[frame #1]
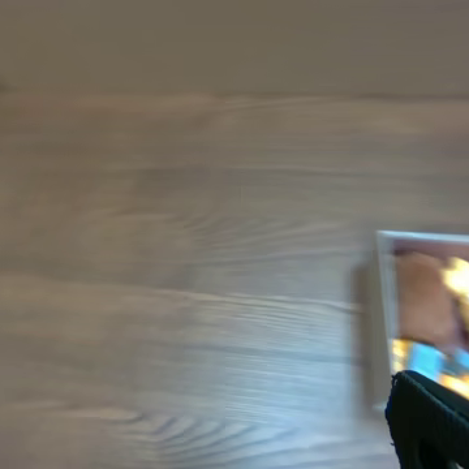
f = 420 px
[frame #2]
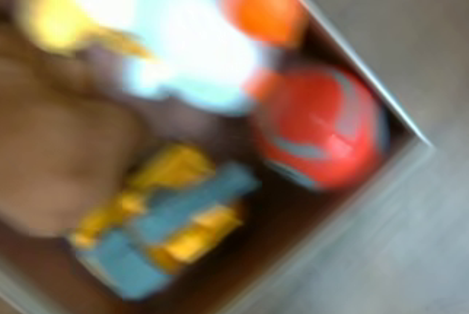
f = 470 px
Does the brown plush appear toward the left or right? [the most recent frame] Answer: Left.
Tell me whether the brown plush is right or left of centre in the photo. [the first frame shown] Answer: Right.
